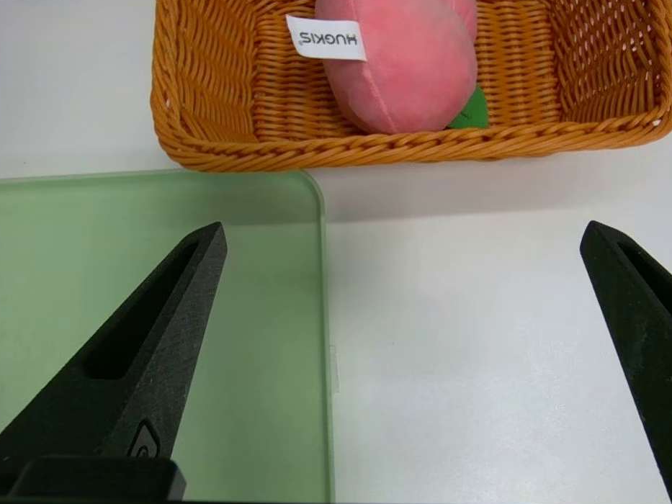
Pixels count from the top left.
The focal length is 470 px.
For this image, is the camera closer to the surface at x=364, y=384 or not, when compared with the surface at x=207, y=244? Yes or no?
No.
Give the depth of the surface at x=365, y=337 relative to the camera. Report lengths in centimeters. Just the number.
31
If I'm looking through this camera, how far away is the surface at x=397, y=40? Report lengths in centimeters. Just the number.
24
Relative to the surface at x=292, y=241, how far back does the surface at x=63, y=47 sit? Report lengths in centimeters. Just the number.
5
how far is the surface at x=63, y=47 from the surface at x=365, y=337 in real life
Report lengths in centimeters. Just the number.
33
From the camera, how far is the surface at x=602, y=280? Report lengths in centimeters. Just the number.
10
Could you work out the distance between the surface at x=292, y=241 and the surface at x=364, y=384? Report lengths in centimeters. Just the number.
11
